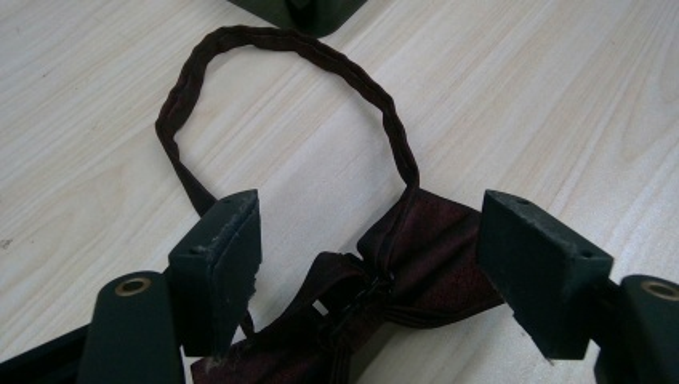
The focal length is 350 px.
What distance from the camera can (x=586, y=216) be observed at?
0.141 m

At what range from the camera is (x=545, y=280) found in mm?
74

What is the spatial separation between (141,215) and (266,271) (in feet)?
0.216

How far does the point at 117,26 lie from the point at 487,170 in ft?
0.760

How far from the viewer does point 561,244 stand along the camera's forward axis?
70 millimetres

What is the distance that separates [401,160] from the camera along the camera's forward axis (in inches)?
6.16

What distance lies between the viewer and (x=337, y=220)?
0.151 meters

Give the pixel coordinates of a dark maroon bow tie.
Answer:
(417,247)

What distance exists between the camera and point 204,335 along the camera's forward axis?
7.0 cm

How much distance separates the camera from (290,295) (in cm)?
14.0

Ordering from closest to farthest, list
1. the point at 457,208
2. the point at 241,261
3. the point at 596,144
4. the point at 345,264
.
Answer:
the point at 241,261 → the point at 345,264 → the point at 457,208 → the point at 596,144

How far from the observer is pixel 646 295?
0.061m

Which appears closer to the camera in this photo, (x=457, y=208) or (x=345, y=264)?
(x=345, y=264)

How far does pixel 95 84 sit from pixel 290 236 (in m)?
0.149

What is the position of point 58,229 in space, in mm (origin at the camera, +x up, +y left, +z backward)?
(-17, 130, -159)

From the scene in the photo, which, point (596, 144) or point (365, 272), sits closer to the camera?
point (365, 272)

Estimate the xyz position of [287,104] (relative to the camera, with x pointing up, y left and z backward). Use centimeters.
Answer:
(4.5, 2.7, -17.7)

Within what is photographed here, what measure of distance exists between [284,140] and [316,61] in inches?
1.97
